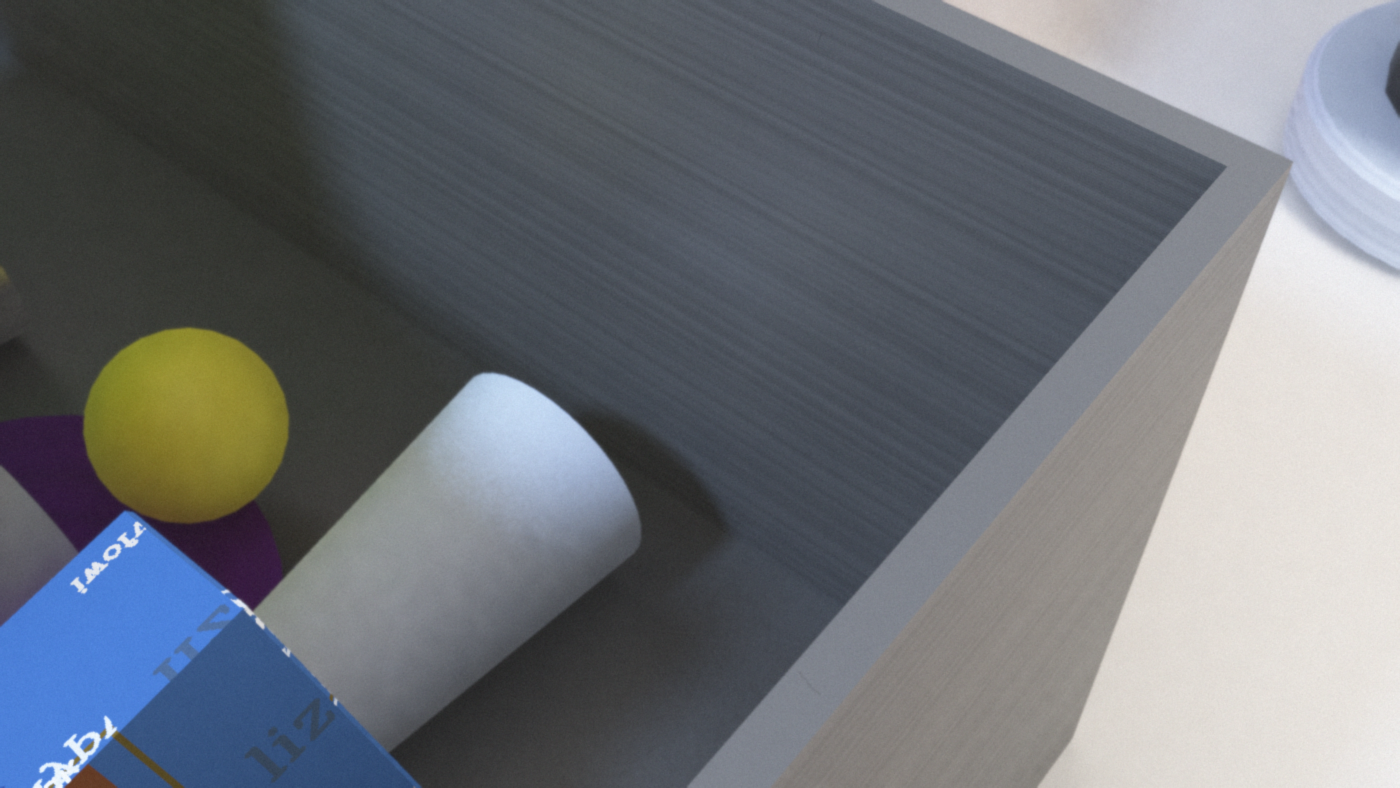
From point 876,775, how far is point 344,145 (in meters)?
0.31

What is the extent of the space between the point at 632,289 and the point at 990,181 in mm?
141

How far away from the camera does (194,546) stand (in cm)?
47.2

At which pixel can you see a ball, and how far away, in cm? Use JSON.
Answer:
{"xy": [186, 425], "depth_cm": 42.9}

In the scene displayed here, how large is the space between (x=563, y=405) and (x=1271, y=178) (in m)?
0.28

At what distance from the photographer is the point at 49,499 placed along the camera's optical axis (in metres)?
0.49

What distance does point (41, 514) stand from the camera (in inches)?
16.25

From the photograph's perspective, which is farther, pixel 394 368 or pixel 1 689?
pixel 394 368

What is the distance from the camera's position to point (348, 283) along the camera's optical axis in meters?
0.56

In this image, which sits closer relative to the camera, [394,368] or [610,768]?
[610,768]

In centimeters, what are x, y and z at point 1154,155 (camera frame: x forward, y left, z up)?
(28.3, -8.2, 4.3)

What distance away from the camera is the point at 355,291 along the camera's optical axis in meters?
0.55

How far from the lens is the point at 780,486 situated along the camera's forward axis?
446 millimetres

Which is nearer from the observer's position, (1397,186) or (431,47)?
(431,47)

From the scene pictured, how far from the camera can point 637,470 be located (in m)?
0.50

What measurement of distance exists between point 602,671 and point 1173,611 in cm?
17.2

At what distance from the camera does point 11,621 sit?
24.3 cm

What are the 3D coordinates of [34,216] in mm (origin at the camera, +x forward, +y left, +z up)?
(578, 246, 66)
